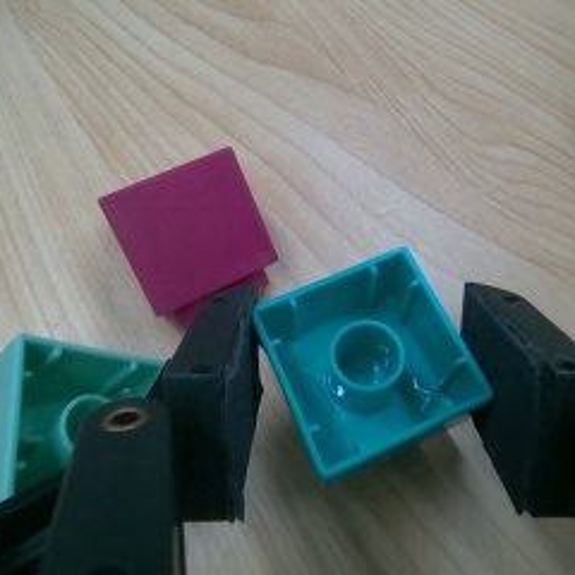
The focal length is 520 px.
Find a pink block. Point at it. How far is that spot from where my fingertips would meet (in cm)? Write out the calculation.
Where the fingertips would meet: at (358, 327), depth ≈ 11.2 cm
Pink block: at (183, 216), depth ≈ 11.4 cm
Ahead = object depth - fingertip depth = 11.4 - 11.2 = 0.2 cm
Right of the fingertips ≈ -3.8 cm
Down from the fingertips ≈ -2.4 cm
Distance = √(ahead² + right² + down²) = √(0.2² + (-3.8)² + (-2.4)²) = 4.5 cm
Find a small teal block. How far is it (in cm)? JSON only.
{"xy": [49, 379], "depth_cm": 8.1}
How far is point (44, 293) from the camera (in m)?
0.133
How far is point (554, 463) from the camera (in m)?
0.072
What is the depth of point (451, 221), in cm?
14.6
